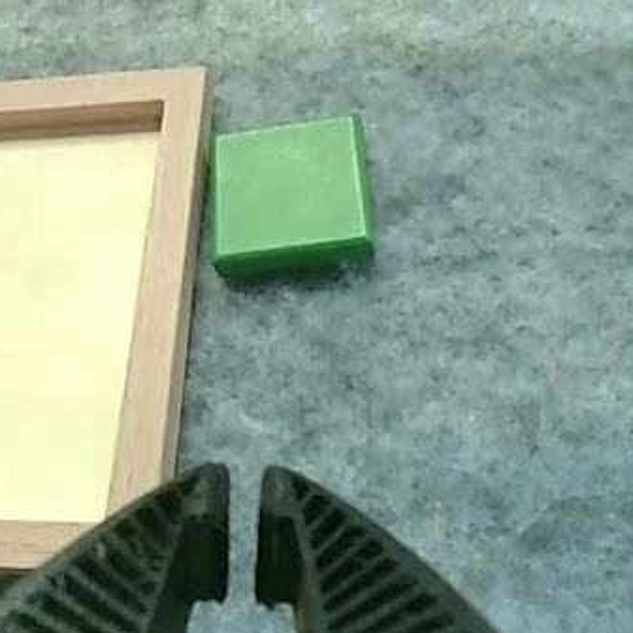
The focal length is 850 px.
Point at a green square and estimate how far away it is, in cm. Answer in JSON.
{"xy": [291, 185], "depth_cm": 18.7}
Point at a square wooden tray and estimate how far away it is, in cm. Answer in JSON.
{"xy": [19, 432], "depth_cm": 18.2}
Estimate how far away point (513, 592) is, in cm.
15.3
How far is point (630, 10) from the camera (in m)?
0.20
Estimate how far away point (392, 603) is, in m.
0.10
